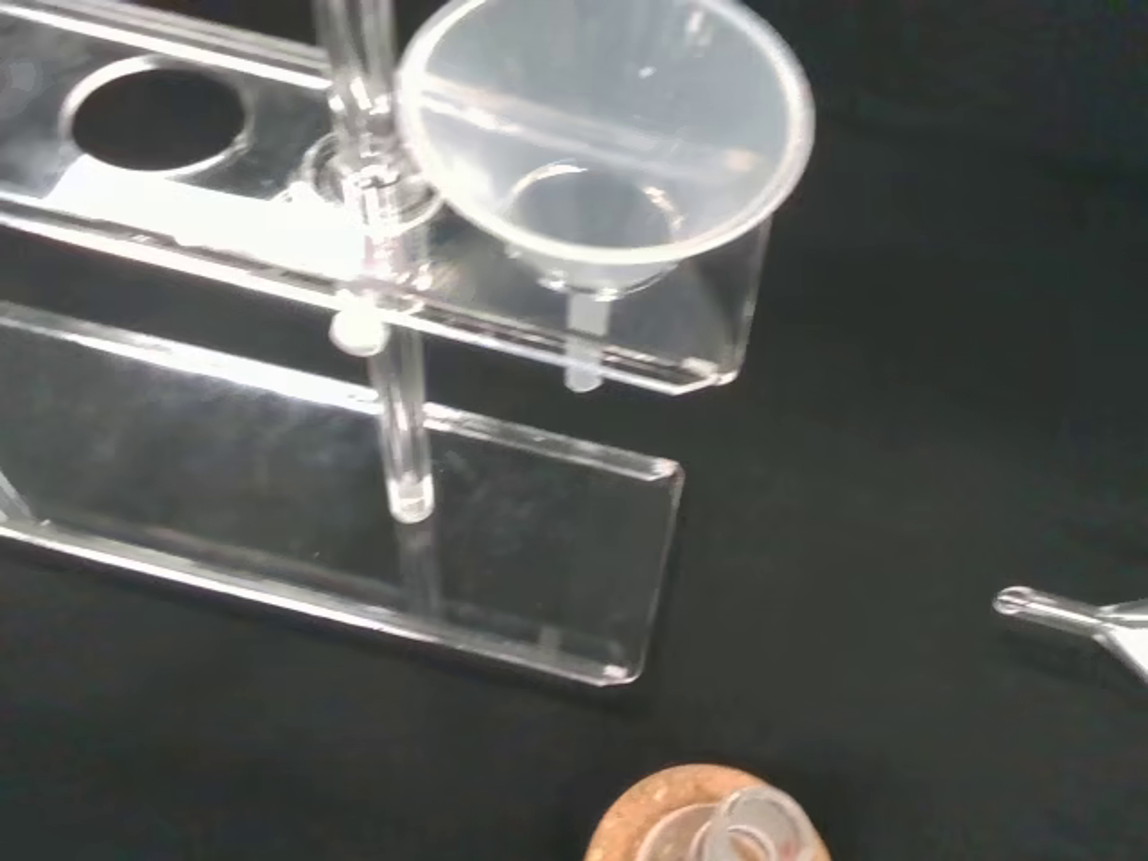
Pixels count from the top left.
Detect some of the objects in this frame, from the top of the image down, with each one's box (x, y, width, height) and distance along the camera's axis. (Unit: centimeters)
clear plastic funnel: [398, 0, 415, 301]; 27.1 cm
clear glass tube: [314, 0, 120, 524]; 24.7 cm
clear acrylic rack: [0, 0, 813, 685]; 26.9 cm
small glass funnel: [994, 587, 154, 96]; 41.2 cm

